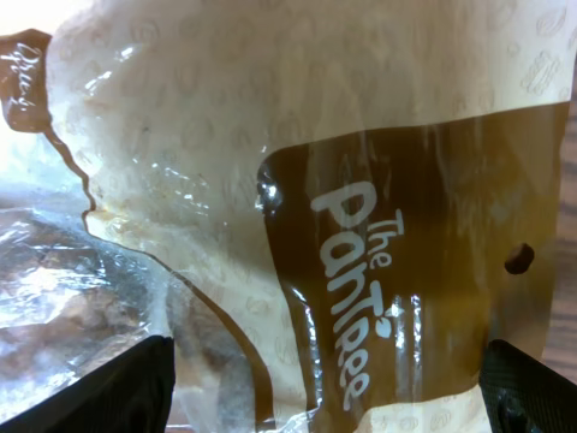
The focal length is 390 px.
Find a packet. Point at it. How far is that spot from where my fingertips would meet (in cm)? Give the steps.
Where the fingertips would meet: pixel (329, 358), depth ≈ 9.5 cm
Packet: pixel (314, 140), depth ≈ 8.2 cm
Ahead = object depth − fingertip depth = 8.2 − 9.5 = -1.3 cm
Right of the fingertips ≈ -0.3 cm
Down from the fingertips ≈ -5.1 cm
Distance = √(ahead² + right² + down²) = √((-1.3)² + (-0.3)² + (-5.1)²) = 5.3 cm
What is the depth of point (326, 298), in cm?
9.3
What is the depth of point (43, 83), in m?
0.08
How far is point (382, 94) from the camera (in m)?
0.08
